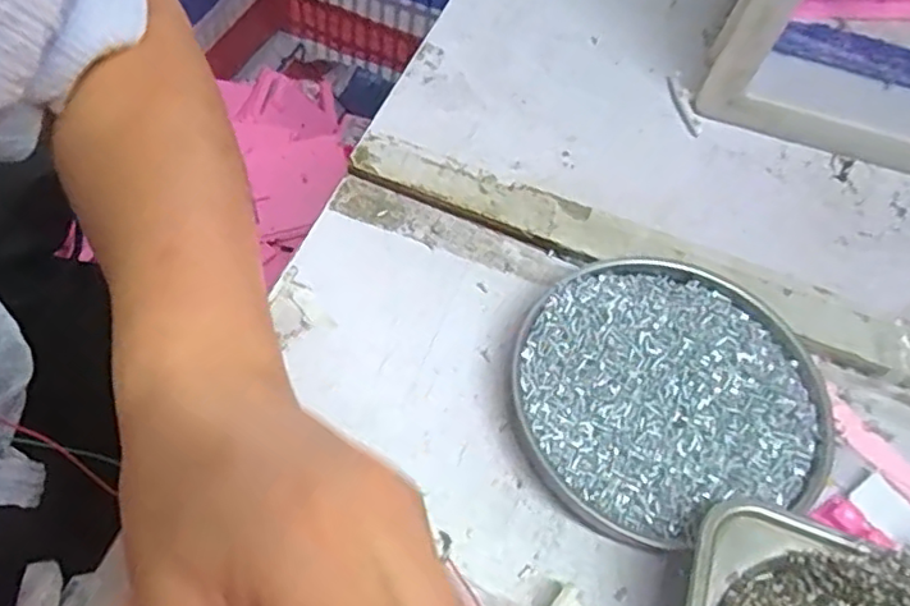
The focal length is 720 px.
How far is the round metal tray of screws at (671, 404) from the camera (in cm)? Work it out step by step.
Endpoints: (512, 408), (831, 408)
Real span ≈ 14.4 cm
Apparent span = 831 − 512 = 319 px
Depth = focal length × real span / apparent span = 720 × 14.4 / 319 = 32.5 cm
